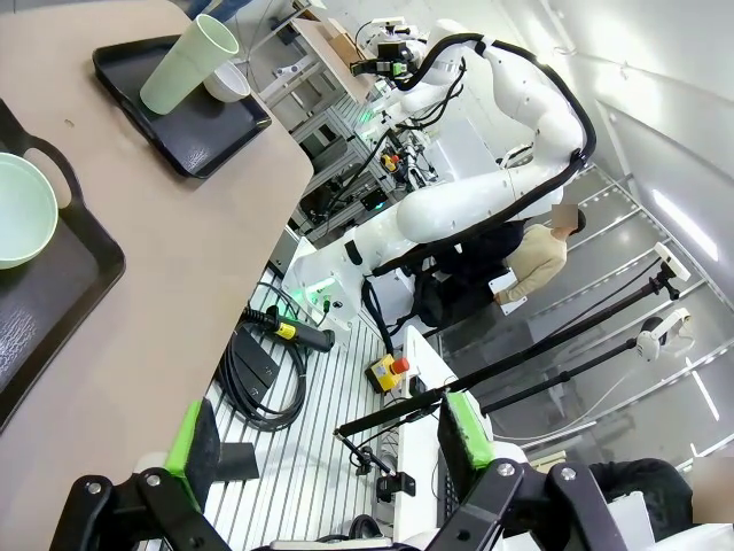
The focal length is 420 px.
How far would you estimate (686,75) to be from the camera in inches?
68.37

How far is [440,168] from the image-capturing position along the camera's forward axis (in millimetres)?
2537

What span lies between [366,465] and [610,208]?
4365 mm

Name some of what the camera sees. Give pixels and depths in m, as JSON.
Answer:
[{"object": "handheld controller", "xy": [287, 333], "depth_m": 0.809}, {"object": "mint green bowl", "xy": [18, 212], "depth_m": 0.285}]

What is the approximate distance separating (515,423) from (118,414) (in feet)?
10.882

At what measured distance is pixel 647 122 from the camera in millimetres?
2616

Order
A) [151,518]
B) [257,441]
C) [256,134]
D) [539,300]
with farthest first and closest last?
1. [539,300]
2. [256,134]
3. [257,441]
4. [151,518]

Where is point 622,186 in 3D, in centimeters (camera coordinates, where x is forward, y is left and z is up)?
(394.6, -296.5, 110.2)

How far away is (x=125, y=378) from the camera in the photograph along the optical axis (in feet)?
1.196

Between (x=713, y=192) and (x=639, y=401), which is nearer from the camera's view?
(x=713, y=192)

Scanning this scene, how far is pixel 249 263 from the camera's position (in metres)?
0.628

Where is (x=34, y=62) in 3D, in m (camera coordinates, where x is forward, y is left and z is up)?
(0.384, 0.444, 0.304)

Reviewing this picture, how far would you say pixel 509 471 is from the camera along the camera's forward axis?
0.093 m

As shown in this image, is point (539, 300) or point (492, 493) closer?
point (492, 493)

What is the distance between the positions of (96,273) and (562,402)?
334.4 cm

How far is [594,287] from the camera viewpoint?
11.609ft

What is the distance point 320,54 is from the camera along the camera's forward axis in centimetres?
186.7

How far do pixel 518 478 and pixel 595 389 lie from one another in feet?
11.092
